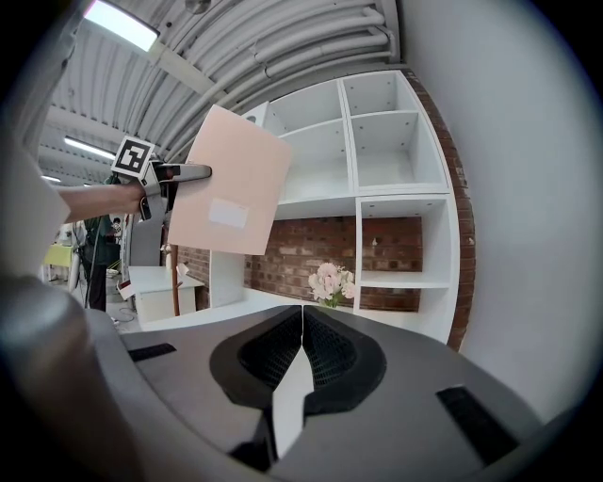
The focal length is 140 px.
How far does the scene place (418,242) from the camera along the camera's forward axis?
1.831 ft

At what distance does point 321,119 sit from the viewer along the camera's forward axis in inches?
28.35

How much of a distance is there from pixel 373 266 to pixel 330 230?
286 mm

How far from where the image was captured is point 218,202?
29.0cm

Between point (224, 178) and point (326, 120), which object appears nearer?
point (224, 178)

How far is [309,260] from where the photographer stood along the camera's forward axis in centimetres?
77.7

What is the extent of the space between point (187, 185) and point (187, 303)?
49.29 inches

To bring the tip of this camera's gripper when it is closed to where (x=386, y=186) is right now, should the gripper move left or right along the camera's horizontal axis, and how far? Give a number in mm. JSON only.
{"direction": "right", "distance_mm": 250}

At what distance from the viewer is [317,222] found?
77.5cm

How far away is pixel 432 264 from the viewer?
389 mm

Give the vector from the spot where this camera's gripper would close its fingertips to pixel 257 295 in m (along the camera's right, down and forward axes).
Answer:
(-0.261, 0.301, 0.697)

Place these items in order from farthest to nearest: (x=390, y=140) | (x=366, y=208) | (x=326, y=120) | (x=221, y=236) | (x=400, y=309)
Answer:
(x=326, y=120) > (x=400, y=309) > (x=390, y=140) > (x=366, y=208) > (x=221, y=236)

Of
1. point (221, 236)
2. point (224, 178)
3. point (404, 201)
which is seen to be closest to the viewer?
point (224, 178)

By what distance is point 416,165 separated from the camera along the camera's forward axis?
46.0cm

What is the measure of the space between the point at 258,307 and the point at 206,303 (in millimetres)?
799

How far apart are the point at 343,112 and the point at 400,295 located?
32.68 inches

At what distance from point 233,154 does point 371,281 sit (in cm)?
48.7

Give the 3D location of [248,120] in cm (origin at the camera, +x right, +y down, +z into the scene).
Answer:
(-13.0, -27.9, 27.7)

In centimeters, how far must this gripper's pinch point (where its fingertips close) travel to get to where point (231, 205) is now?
29.0

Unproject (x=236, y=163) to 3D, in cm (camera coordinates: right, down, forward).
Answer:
(-15.2, -16.8, 29.1)

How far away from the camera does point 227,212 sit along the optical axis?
311 millimetres

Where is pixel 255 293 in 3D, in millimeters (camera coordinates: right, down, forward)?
(-282, 346, 811)

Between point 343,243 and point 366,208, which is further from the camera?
point 343,243

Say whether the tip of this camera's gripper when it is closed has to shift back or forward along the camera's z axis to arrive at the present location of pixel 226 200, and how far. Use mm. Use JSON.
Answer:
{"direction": "forward", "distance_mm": 196}

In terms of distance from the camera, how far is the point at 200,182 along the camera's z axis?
25.5 centimetres

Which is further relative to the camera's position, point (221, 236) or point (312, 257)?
point (312, 257)

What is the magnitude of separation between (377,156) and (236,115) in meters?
0.638
